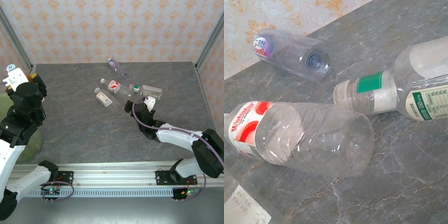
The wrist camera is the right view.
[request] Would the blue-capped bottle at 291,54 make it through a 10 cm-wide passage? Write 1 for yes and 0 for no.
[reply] 1
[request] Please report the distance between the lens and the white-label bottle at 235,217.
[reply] 29.4 cm.
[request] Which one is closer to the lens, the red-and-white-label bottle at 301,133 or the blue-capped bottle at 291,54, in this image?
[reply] The red-and-white-label bottle.
